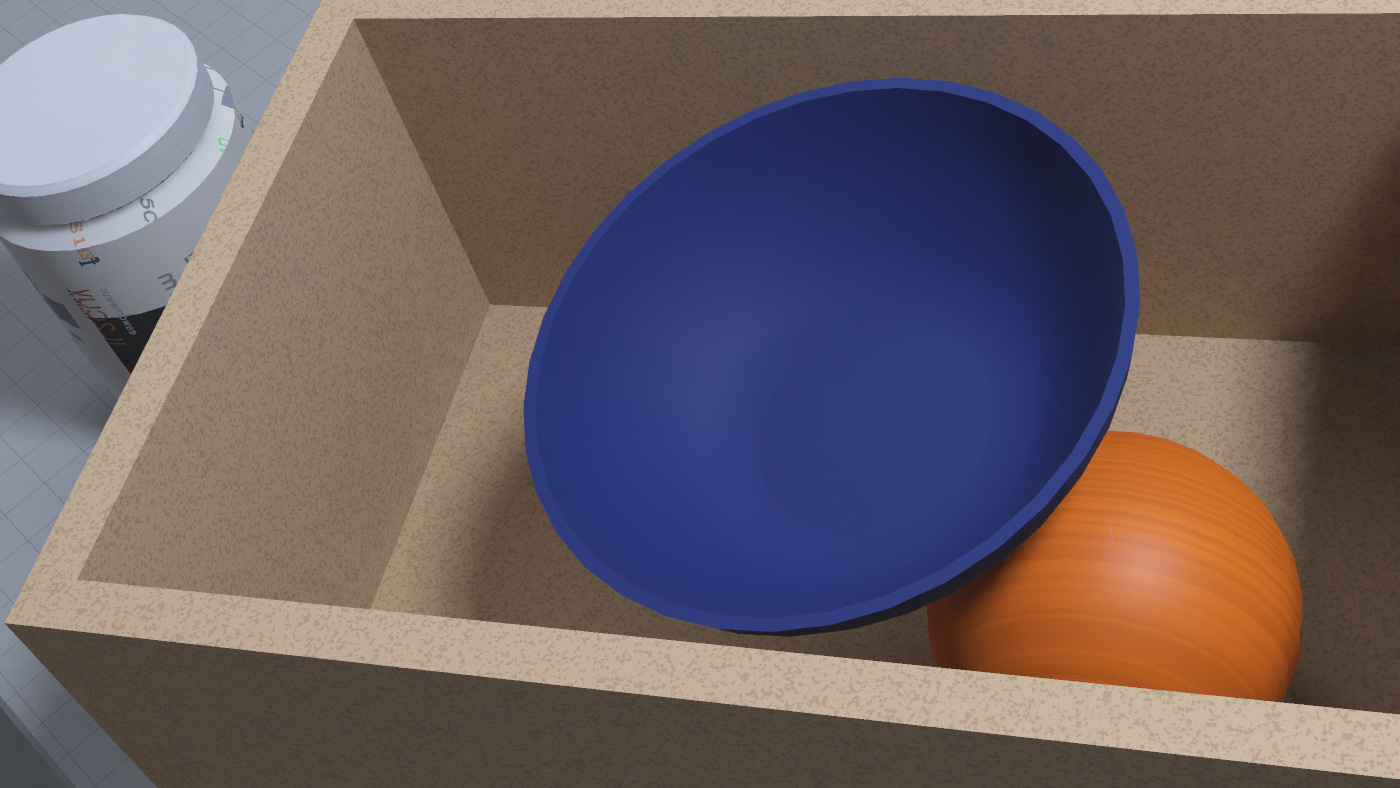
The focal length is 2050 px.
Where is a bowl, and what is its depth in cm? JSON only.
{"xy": [833, 358], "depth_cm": 48.4}
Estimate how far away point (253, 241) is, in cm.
49.9
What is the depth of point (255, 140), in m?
0.518
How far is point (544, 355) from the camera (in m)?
0.468
